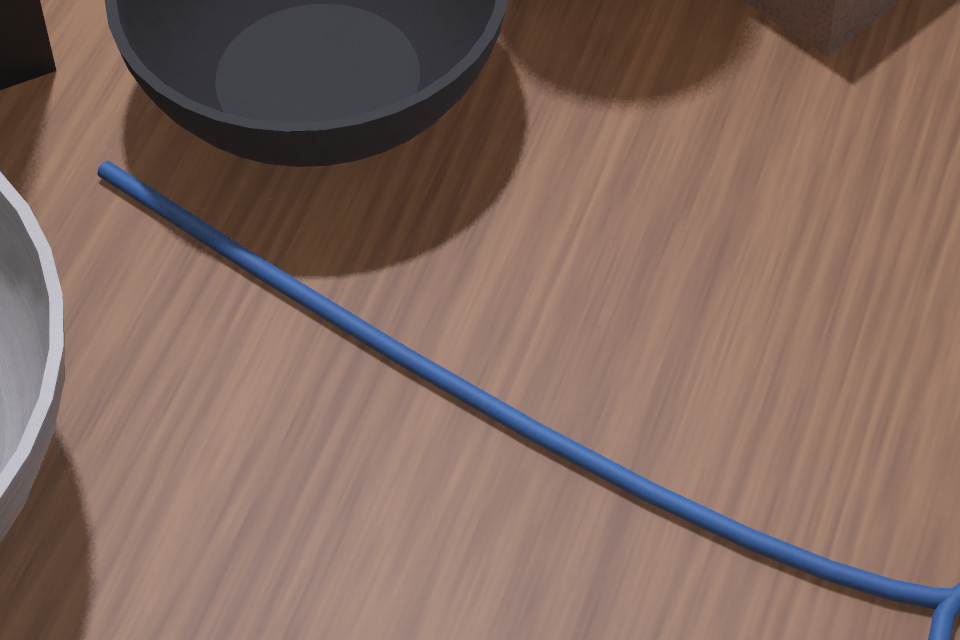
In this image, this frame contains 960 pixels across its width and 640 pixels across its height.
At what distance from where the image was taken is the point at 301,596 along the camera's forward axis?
1.760 ft

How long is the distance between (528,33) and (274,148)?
3.91 inches

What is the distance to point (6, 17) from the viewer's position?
619mm

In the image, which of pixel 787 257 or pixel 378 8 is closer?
pixel 787 257

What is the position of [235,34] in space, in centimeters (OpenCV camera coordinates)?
(-6.7, -7.9, 64.2)

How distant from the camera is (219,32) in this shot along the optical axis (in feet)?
2.098

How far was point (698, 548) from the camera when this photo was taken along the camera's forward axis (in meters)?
0.542

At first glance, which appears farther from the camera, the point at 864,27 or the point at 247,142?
the point at 864,27

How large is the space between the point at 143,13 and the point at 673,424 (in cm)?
18.2

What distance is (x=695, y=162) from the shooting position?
61.6 cm

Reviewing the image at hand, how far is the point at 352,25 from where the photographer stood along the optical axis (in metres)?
0.644

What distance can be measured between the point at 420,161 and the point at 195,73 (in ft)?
0.217

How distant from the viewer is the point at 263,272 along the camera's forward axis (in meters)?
0.590

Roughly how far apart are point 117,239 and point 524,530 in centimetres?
13.8

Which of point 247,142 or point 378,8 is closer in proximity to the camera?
point 247,142

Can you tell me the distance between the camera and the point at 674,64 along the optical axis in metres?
0.638

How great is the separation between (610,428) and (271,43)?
0.510 feet

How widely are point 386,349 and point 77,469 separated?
80 mm

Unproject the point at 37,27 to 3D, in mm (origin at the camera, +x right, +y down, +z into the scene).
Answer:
(-119, -79, 627)

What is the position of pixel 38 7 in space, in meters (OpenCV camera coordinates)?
(-0.118, -0.083, 0.622)

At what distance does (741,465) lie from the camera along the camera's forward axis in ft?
1.825
